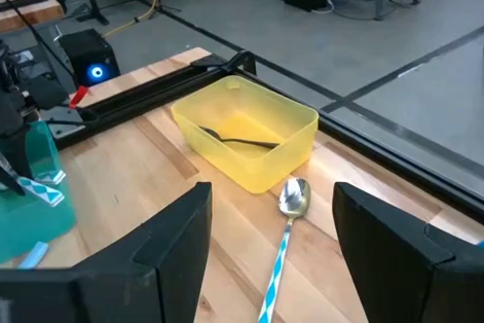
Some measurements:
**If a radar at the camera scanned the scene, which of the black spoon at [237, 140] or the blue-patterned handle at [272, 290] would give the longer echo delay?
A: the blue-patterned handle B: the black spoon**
B

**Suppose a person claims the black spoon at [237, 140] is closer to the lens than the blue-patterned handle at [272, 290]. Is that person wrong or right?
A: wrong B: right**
A

